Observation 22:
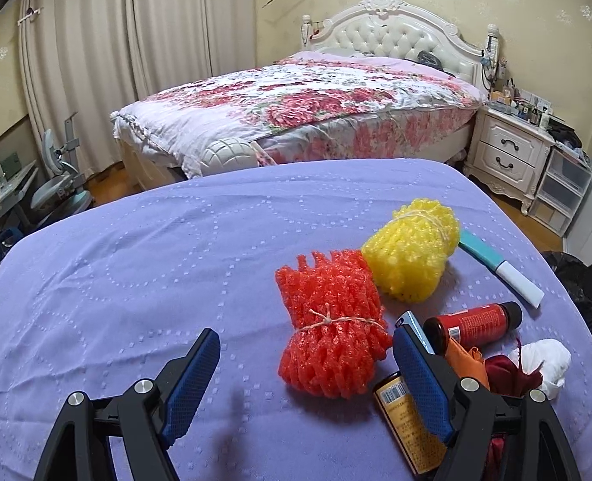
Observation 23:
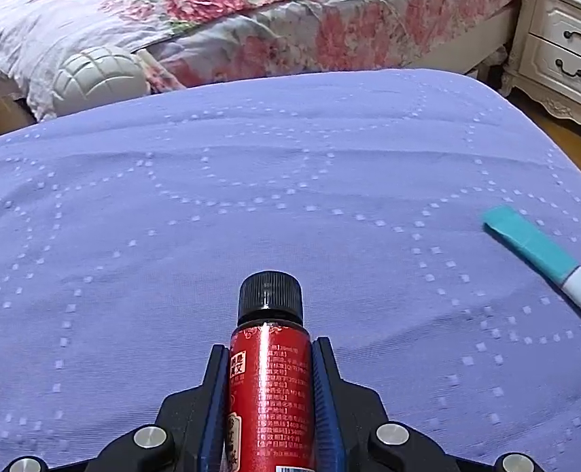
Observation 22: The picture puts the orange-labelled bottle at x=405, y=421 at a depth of 9cm.
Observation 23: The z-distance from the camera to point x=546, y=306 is 15cm.
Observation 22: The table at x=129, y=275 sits 19cm from the camera.
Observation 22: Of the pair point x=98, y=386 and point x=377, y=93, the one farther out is point x=377, y=93.
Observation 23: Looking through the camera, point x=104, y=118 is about 25cm away.
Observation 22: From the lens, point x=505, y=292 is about 15cm away.
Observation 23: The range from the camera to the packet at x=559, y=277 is 15cm.
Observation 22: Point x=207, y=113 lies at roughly 50cm from the camera.
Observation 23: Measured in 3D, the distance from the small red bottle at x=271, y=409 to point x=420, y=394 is 6cm.
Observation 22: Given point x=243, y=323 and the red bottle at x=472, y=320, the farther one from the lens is point x=243, y=323.
